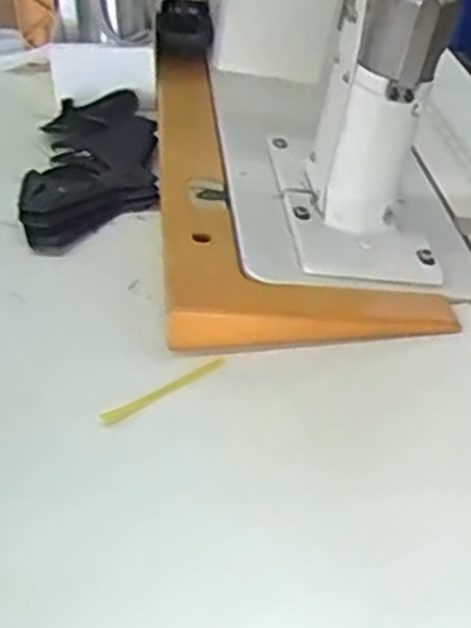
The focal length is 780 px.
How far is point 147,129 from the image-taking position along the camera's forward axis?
2.270 ft

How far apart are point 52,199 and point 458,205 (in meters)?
0.317

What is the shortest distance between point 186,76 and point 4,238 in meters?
0.280

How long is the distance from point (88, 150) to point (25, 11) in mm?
255

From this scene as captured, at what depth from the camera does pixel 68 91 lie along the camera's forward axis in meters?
0.746

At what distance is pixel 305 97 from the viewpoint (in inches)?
30.04

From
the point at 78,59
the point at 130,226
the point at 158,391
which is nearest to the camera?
the point at 158,391

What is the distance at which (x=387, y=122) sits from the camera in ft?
1.730

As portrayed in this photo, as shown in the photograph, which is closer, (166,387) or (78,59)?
(166,387)

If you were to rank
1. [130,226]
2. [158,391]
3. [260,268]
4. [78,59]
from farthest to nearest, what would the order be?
[78,59] → [130,226] → [260,268] → [158,391]

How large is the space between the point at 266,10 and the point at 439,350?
0.415 meters

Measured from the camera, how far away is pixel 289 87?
77.8cm

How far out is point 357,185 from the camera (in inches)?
21.73

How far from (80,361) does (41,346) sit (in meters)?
0.029

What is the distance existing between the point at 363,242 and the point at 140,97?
1.023 feet

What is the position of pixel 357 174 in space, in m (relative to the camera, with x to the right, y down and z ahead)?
(0.086, -0.099, 0.548)

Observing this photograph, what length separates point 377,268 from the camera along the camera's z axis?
0.531 meters

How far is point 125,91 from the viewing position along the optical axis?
75.5 cm

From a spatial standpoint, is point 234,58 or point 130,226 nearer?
point 130,226

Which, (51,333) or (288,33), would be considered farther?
(288,33)

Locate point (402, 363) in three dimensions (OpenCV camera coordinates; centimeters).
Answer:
(10.6, 3.1, 48.9)

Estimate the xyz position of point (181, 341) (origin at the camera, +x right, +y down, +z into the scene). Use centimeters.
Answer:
(-3.3, 1.7, 47.9)

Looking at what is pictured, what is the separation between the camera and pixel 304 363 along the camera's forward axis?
482 millimetres
